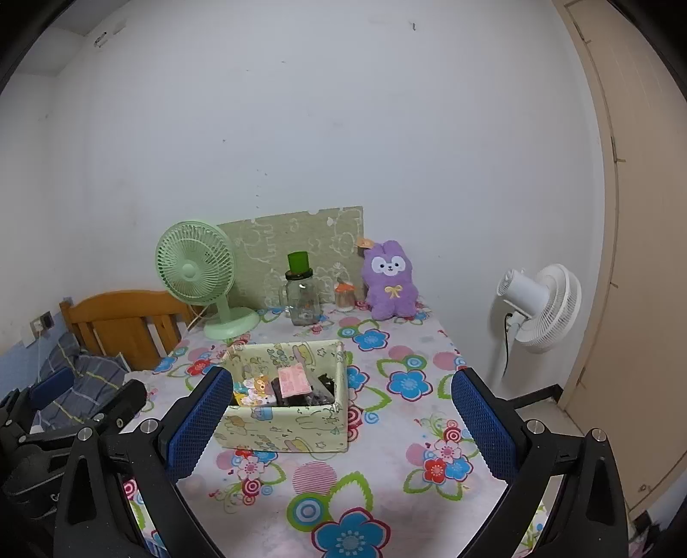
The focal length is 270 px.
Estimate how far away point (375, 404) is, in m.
0.407
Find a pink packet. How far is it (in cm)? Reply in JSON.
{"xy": [294, 382], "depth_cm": 34.2}
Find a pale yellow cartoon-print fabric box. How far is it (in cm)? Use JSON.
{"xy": [263, 429], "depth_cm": 29.8}
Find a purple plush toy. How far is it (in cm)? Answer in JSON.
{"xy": [387, 270], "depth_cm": 68.5}
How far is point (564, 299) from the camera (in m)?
0.531
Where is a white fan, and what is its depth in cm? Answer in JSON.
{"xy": [547, 301], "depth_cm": 60.7}
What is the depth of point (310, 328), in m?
0.677
